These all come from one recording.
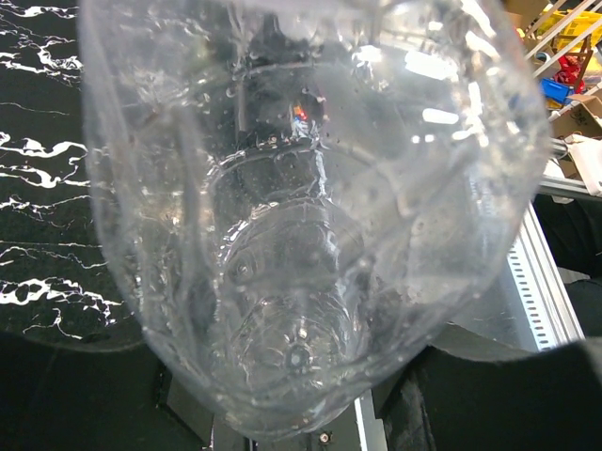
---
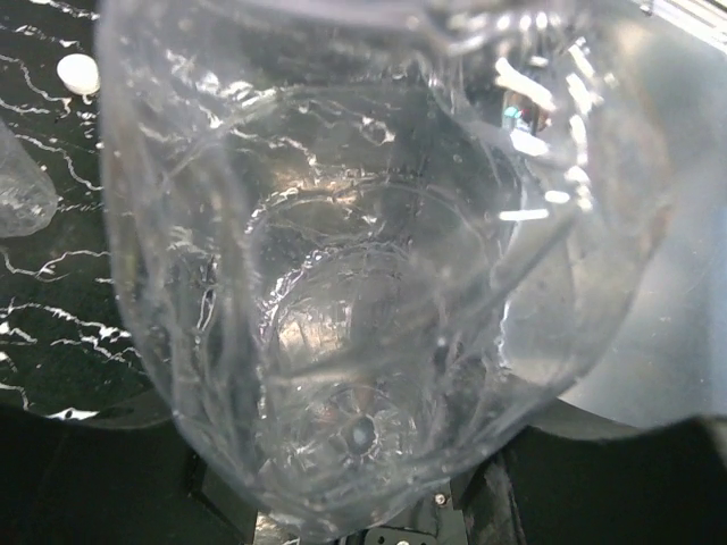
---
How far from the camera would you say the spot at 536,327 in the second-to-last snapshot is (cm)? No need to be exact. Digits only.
59
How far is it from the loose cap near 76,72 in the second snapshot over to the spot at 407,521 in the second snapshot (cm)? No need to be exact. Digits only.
50
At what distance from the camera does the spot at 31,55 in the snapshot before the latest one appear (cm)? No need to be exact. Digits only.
46
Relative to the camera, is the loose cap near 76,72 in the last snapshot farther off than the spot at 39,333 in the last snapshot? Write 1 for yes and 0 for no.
1
